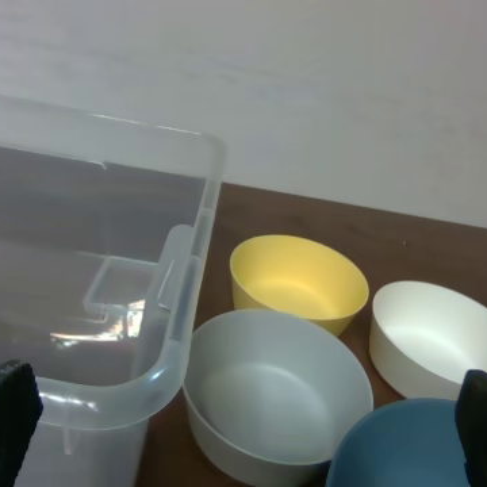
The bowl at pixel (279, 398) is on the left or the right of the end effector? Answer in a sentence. The side of the gripper that the bowl at pixel (279, 398) is on is the right.
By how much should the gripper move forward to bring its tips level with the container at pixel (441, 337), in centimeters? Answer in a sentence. Only counting the approach direction, the container at pixel (441, 337) is forward of the fingertip plane by 24 cm.
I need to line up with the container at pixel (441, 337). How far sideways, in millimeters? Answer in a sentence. The lateral move that lines the hand up with the container at pixel (441, 337) is 175 mm right.
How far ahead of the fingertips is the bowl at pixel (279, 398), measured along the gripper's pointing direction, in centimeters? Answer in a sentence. The remaining forward travel before the fingers are even with the bowl at pixel (279, 398) is 16 cm.
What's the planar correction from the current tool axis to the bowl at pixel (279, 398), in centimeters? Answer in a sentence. The sideways and vertical offset from the gripper's axis to the bowl at pixel (279, 398) is 3 cm right and 15 cm down.
